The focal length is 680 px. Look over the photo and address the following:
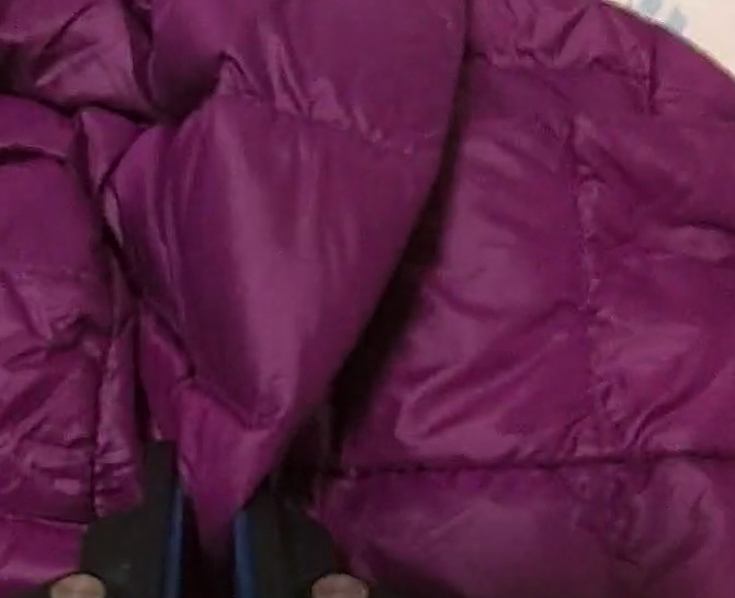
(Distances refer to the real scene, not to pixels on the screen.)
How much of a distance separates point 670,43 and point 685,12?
0.060 meters

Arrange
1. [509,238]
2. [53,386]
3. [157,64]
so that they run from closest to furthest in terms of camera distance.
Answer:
[53,386] < [509,238] < [157,64]

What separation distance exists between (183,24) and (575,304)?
12.0 centimetres

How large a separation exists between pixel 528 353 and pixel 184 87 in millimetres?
109

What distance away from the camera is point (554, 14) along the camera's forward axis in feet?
0.665

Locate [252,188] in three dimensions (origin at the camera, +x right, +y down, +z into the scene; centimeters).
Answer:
(-2.1, -2.1, 12.6)

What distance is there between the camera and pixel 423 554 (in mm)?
120

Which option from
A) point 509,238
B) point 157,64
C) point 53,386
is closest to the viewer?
point 53,386

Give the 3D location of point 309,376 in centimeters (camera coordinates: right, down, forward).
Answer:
(-1.0, 1.3, 11.5)

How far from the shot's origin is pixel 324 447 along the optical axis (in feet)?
0.423

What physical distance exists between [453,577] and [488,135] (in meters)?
0.103

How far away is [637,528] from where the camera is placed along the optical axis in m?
0.120

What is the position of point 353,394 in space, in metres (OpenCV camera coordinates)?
(-0.003, 0.019, 0.136)

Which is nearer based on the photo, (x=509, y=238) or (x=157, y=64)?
(x=509, y=238)

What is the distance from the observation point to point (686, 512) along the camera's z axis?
0.392 ft

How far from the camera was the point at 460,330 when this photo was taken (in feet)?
0.462

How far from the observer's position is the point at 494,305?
0.143m

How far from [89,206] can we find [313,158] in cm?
6.0

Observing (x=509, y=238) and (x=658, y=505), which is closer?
(x=658, y=505)

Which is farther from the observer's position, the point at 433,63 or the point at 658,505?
the point at 433,63

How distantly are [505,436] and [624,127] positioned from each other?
0.090 m

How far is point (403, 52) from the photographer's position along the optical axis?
0.525 ft

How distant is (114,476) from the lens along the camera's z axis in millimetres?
120
